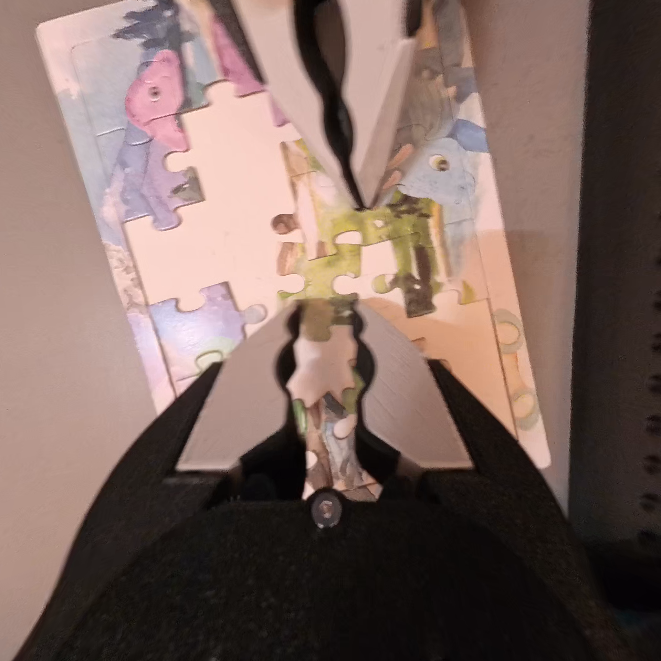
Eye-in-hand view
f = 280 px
How much distance separates the camera from the spot at x=368, y=457 (mm)? Answer in a sentence. -> The depth is 75 millimeters.
Report the point-to-point distance between the spot at x=600, y=125 and the spot at x=205, y=1. (in mm) Tell me briefly. -> Around 214 millimeters.
What's the distance between the spot at x=368, y=457 and the spot at x=432, y=20 (mm)? Answer in a sentence. -> It's about 213 millimeters.
